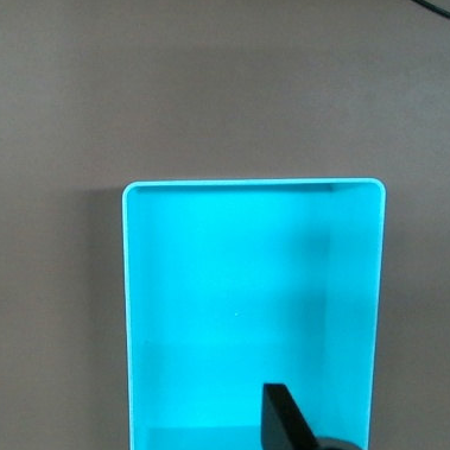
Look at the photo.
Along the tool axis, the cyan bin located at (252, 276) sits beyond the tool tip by 364 mm.
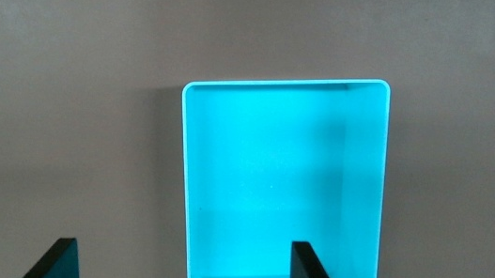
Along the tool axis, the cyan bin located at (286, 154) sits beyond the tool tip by 364 mm.
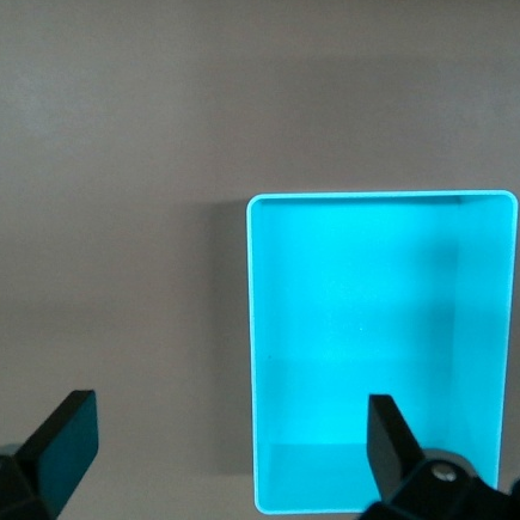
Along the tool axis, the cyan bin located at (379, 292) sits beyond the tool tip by 355 mm.
